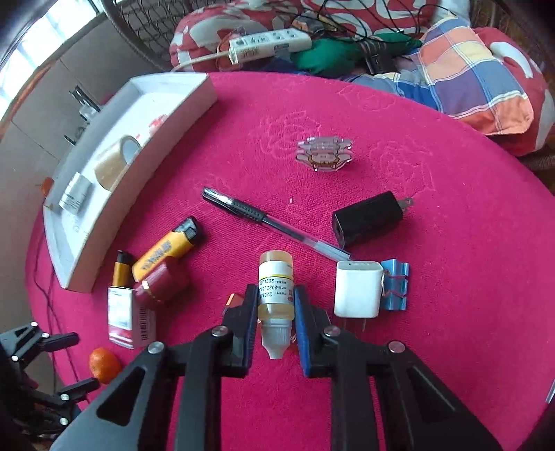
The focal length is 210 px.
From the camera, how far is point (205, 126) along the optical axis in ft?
0.707

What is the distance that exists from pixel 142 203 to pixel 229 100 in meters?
0.162

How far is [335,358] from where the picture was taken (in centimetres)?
6.6

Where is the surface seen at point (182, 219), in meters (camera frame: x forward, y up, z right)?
(0.183, 0.014, -0.085)

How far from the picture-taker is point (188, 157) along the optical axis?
20.5cm

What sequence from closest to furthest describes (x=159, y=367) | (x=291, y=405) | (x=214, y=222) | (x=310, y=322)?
(x=159, y=367)
(x=310, y=322)
(x=291, y=405)
(x=214, y=222)

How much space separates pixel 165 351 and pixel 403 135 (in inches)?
9.36

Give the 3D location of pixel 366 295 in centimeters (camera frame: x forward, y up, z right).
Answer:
(10.8, -3.4, 5.1)

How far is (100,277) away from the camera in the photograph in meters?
0.187

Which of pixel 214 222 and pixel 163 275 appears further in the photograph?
pixel 214 222

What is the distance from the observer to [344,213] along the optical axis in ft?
0.417

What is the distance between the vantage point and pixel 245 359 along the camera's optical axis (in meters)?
0.067

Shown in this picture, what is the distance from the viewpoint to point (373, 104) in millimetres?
181

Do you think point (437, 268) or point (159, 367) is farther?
point (437, 268)

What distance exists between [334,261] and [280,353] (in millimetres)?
73

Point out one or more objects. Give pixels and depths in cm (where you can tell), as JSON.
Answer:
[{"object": "power strip", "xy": [271, 43]}, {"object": "blue clip", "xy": [395, 284], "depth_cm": 11.7}, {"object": "cartoon badge", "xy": [324, 154], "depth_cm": 15.1}, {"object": "black pen", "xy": [264, 220], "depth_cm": 15.8}, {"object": "white charger", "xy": [357, 290], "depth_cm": 11.0}, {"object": "small clear dropper bottle", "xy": [276, 295]}]

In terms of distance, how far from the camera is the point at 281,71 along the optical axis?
0.274 metres

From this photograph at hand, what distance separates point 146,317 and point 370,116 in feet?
0.917
